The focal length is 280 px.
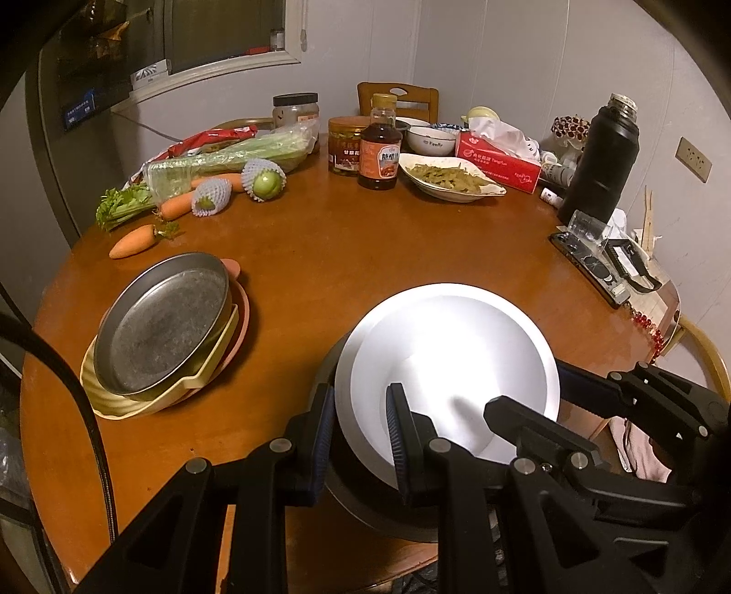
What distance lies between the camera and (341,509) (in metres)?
0.146

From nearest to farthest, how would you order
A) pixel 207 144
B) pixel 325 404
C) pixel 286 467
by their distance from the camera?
1. pixel 286 467
2. pixel 325 404
3. pixel 207 144

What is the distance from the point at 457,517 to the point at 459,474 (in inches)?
0.56

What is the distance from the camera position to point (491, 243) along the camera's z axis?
333mm

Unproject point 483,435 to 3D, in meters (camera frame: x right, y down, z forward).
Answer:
(0.066, 0.064, 0.135)

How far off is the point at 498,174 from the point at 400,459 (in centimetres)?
57.4

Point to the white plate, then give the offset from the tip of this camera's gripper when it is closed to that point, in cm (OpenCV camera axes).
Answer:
(447,360), offset (5.0, -1.1, 2.8)

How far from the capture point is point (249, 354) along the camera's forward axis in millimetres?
211

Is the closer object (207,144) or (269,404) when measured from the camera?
(269,404)

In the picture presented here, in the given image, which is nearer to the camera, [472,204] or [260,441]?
[260,441]

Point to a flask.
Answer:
(601, 160)

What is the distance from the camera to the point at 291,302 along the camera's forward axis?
24.8cm

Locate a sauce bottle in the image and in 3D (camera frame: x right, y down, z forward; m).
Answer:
(378, 145), at (0.023, -0.246, 0.343)

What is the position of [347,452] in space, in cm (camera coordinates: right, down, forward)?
(-0.8, 6.6, 12.9)

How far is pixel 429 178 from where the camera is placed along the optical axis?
0.412 m

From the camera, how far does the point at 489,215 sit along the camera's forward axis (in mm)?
383

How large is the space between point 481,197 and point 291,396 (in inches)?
15.54

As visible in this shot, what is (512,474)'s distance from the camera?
0.203ft

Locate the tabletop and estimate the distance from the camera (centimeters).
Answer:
[346, 256], 29.4 centimeters

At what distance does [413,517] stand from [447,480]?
7.0 cm

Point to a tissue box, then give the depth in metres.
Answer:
(497, 160), 0.438 metres

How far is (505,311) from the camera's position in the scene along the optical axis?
0.134 meters
